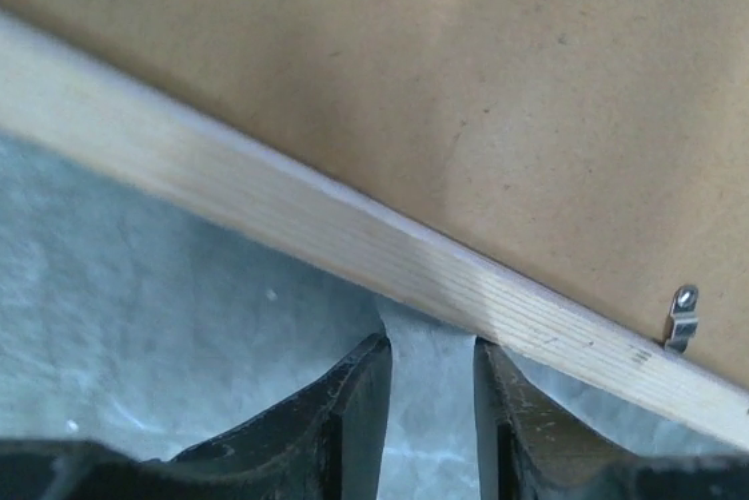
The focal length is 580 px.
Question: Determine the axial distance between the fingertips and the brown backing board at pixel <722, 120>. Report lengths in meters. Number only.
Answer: 0.041

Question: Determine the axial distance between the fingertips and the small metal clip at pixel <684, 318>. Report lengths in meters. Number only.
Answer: 0.019

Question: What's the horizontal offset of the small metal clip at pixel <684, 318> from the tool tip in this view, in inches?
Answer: right: 3.0

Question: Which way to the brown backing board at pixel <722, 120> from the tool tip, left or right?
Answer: right

